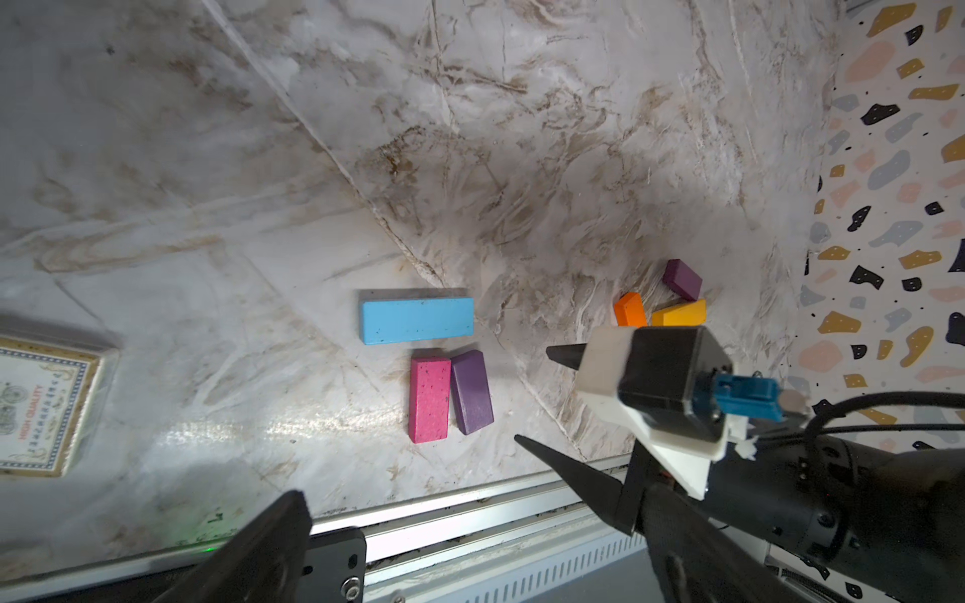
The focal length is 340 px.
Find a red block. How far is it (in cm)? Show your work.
Position in the image: (430, 369)
Edge pixels: (427, 441), (431, 358)
Size in pixels = sqrt((431 - 427)^2 + (441 - 358)^2) = 83 px
True size: about 6.1 cm
Depth = focal length * true size / size in pixels = 340 * 6.1 / 83 = 25.0 cm
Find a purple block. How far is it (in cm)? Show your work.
Position in the image: (470, 384)
Edge pixels: (464, 353), (477, 430)
Size in pixels = sqrt((477 - 464)^2 + (430 - 353)^2) = 78 px
True size: about 6.3 cm
Depth = focal length * true size / size in pixels = 340 * 6.3 / 78 = 27.5 cm
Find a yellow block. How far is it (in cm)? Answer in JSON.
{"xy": [688, 315], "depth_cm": 42.3}
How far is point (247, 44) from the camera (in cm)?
19.5
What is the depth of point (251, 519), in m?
0.222
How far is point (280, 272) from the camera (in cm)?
21.5
